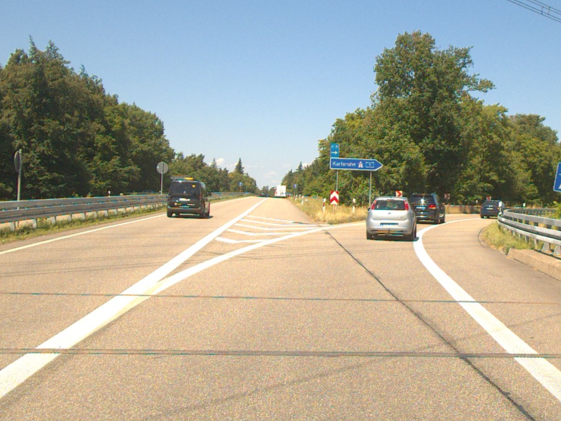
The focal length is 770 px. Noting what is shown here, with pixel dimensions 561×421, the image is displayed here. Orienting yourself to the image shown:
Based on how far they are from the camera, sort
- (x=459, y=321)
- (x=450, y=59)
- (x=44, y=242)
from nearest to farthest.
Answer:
1. (x=459, y=321)
2. (x=44, y=242)
3. (x=450, y=59)

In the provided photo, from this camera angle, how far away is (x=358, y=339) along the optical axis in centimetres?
815

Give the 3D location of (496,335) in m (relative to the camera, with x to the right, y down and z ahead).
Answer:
(2.37, 1.32, 8.32)

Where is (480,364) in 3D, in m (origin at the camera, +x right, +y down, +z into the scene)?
(1.85, 1.36, 7.01)

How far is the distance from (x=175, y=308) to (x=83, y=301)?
4.57 ft

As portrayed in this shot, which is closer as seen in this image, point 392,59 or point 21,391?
point 21,391

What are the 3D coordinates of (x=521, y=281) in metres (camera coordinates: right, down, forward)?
(4.47, 1.26, 13.99)

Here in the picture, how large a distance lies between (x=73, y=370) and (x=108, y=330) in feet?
6.19

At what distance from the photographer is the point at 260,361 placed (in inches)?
278

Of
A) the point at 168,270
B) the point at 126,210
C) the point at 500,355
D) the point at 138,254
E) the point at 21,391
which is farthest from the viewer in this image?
the point at 126,210

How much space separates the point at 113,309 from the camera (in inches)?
393

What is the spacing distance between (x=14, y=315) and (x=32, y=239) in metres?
12.1

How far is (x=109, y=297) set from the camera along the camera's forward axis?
11025mm

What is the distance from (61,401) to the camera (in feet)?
19.0

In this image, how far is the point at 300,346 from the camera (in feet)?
25.4

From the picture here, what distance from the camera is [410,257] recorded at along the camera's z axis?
19.0 m

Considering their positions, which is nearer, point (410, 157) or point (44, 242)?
point (44, 242)

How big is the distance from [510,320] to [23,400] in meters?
6.10

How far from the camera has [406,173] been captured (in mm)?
66484

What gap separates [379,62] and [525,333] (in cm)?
6952

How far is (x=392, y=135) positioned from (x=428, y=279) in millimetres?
53467

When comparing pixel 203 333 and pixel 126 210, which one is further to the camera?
pixel 126 210

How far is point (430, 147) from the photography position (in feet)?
234
